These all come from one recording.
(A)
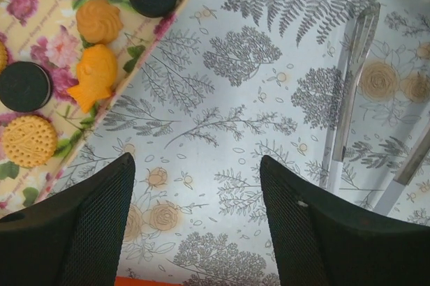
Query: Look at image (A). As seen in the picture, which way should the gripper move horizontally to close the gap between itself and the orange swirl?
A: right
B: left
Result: B
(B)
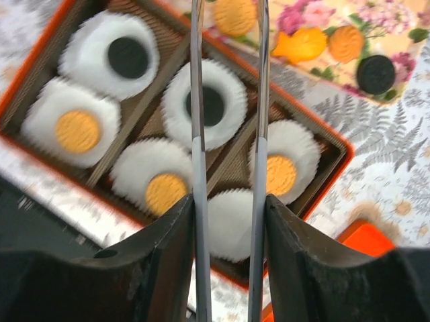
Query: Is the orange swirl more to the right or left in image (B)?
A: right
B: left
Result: A
